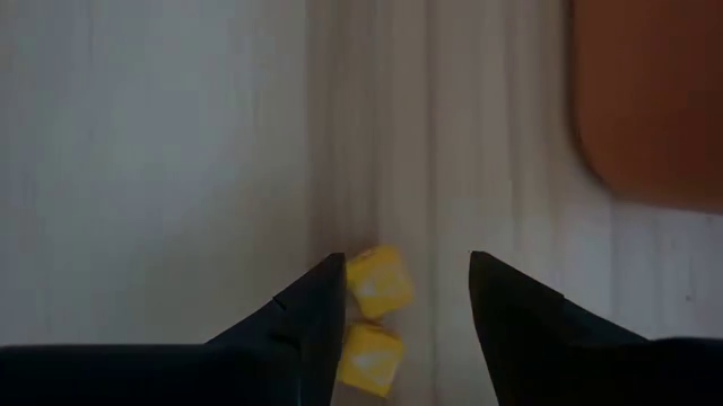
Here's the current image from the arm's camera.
The orange bin near (x=649, y=102) is at a depth of 13 cm.
In camera coordinates, the spot at (x=642, y=27) has a depth of 13 cm.
Along the camera's viewing axis, the spot at (x=288, y=84) is 13 cm out.
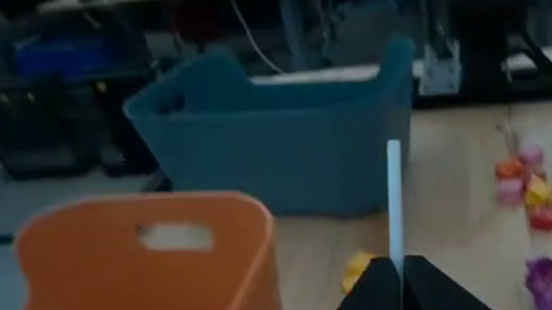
The spot at (x=333, y=20) is at a depth of 371 cm.
In camera coordinates, the spot at (x=248, y=90) has a depth of 62 cm.
Along the camera's viewing axis, the spot at (x=472, y=253) is 37 cm out.
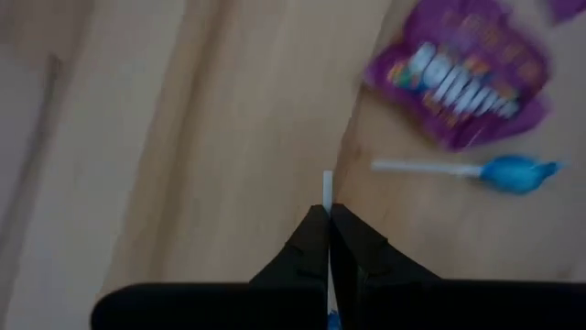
The spot at (x=420, y=147) is at a depth of 15 cm.
In camera coordinates, the spot at (x=200, y=57) has a depth of 14 cm.
Along the camera's viewing axis, the spot at (x=480, y=78) is 14 cm out.
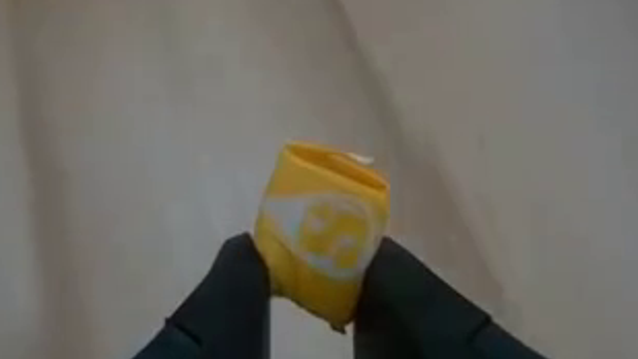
The small yellow-orange wrapped candy near (x=327, y=232) is at a depth of 10 cm.
In camera coordinates, the spot at (x=331, y=283) has a depth of 10 cm.
Along the camera's viewing axis, the spot at (x=409, y=347) is 7 cm out.
